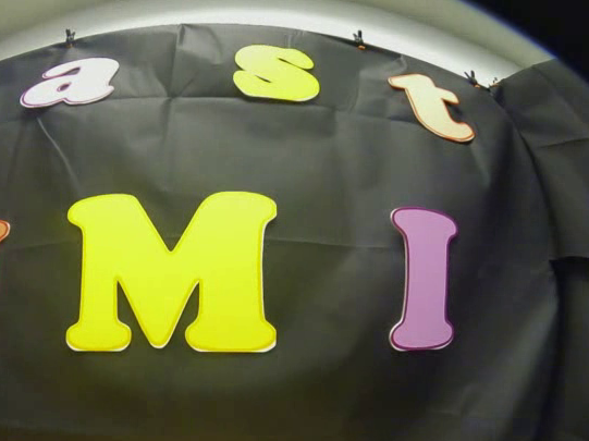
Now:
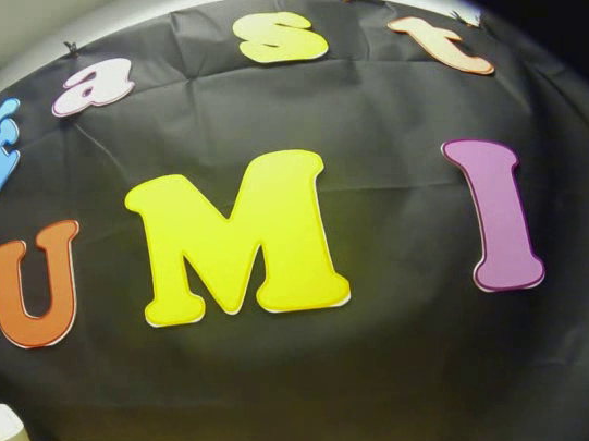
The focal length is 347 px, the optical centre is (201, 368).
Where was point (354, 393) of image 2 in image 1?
[262, 432]
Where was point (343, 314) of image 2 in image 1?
[264, 360]
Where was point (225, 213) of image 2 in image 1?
[170, 245]
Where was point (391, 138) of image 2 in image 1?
[346, 198]
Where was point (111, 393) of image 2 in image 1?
[15, 413]
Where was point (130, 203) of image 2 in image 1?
[73, 215]
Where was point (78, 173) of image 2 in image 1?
[25, 172]
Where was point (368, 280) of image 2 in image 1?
[294, 330]
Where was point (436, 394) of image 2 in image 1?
[338, 436]
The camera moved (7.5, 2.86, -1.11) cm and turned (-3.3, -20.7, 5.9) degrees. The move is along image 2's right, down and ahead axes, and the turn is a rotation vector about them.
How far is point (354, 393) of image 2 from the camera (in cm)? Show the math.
In image 1: (262, 432)
Lens distortion: too large to triangulate
Depth ≈ 57.3 cm
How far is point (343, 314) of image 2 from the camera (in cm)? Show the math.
In image 1: (264, 360)
Lens distortion: too large to triangulate
Depth ≈ 53.0 cm
